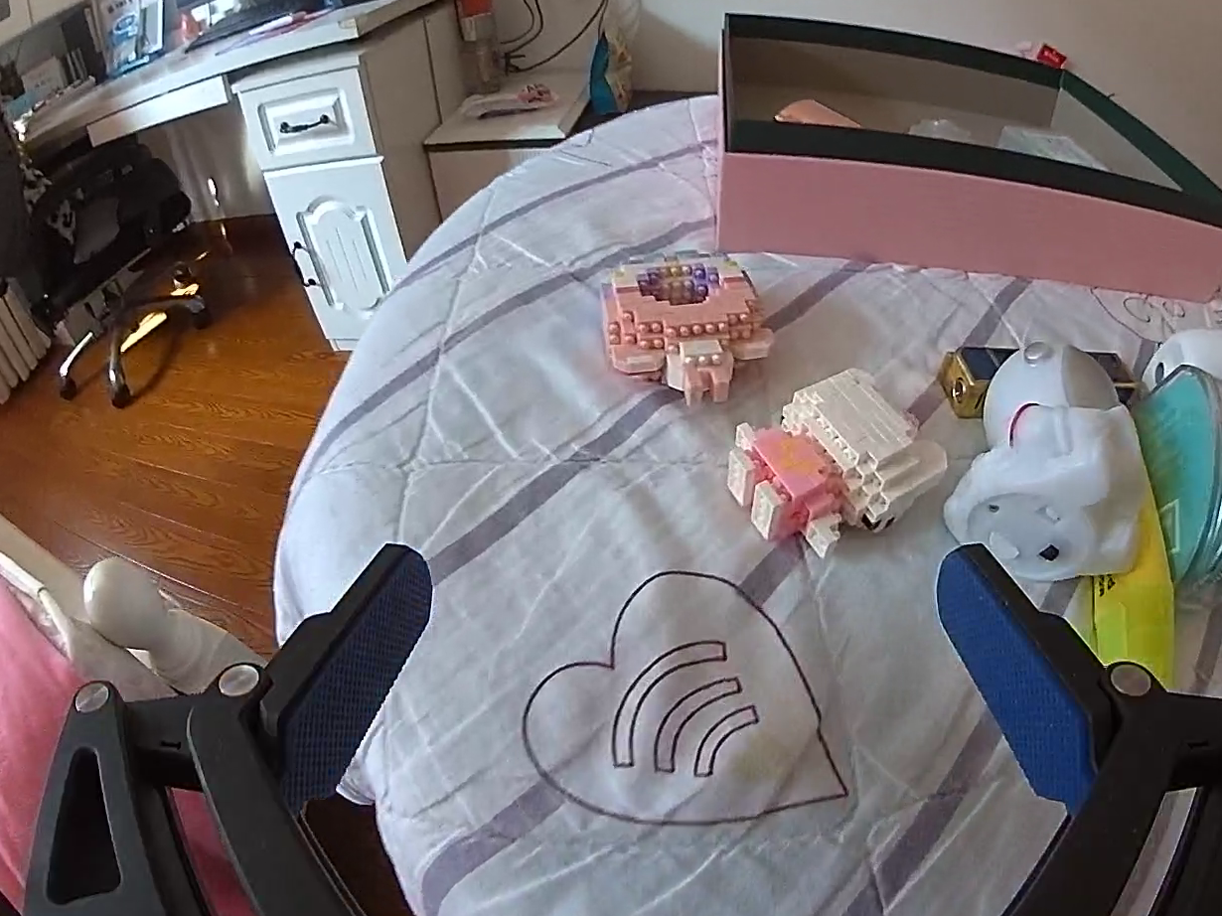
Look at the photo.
### On the horizontal interval spanning the centers of the pink brick-built model at pixel [683, 328] and the teal disc at pixel [1196, 484], which end, right or left, is the teal disc at pixel [1196, 484] at?
right

### Hooking the teal disc at pixel [1196, 484] and towing it rightward across the picture would take it which way, away from the centre or toward the centre?
away from the centre

